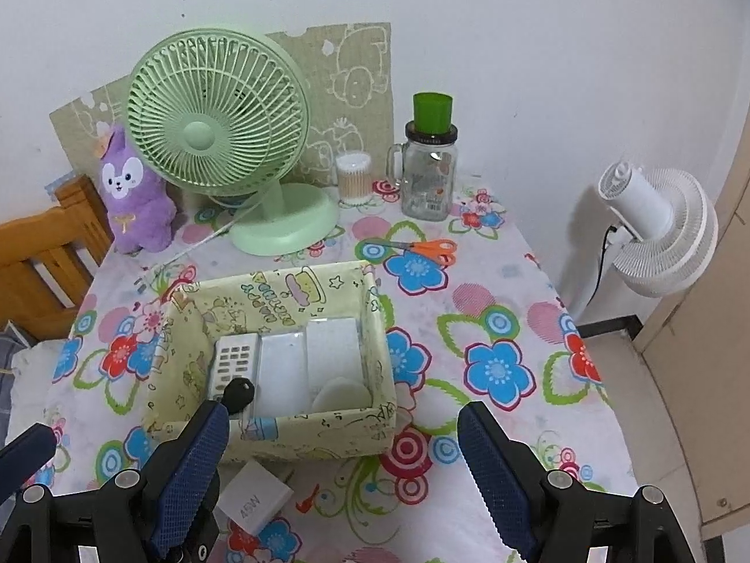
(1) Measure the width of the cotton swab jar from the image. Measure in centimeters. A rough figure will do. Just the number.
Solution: 5
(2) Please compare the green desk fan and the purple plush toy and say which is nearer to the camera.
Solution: green desk fan
